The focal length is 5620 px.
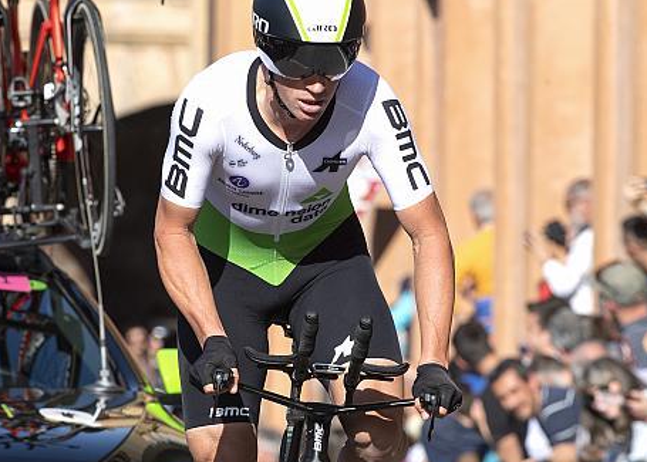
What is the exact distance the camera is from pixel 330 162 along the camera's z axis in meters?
17.1

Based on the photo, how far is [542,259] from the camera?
34.3 m

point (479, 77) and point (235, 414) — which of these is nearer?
point (235, 414)

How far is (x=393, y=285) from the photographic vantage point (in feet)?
182

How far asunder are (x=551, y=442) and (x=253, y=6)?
38.8 ft

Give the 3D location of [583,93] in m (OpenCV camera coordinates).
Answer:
(1.95, -1.03, 42.02)

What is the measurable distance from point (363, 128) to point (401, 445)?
1016mm

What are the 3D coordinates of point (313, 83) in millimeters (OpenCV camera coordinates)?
(-29, -430, 16345)

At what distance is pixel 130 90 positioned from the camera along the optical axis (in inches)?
2900

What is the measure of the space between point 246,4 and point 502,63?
75.8ft

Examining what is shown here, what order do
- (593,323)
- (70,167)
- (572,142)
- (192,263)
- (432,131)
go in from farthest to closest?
(432,131) > (572,142) > (593,323) > (70,167) > (192,263)

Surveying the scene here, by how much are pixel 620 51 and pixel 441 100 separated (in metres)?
11.8

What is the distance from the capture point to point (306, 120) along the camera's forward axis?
16751 mm

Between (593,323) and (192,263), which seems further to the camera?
(593,323)

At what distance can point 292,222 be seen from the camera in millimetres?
17641

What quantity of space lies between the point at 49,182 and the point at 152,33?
1991 inches

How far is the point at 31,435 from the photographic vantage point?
19459mm

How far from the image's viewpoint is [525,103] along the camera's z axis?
43.7 meters

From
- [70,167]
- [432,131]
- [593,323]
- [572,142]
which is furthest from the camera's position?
[432,131]

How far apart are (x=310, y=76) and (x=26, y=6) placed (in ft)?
34.4

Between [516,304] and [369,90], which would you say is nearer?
[369,90]

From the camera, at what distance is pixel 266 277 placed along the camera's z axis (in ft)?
58.2

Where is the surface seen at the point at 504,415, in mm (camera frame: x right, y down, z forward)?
(952, 975, 29634)
